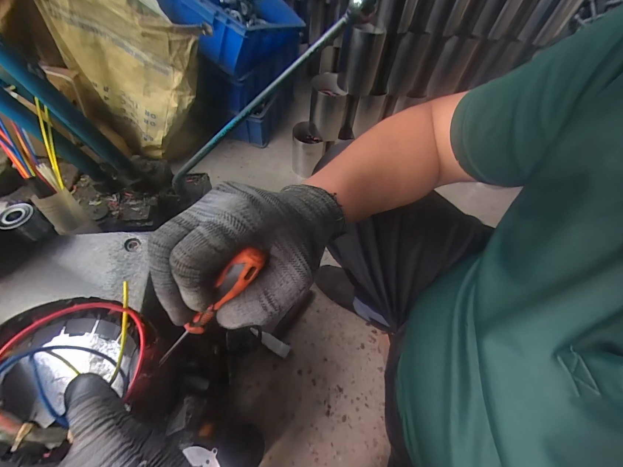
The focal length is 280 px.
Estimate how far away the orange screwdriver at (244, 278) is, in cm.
19.1
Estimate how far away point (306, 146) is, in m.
0.968
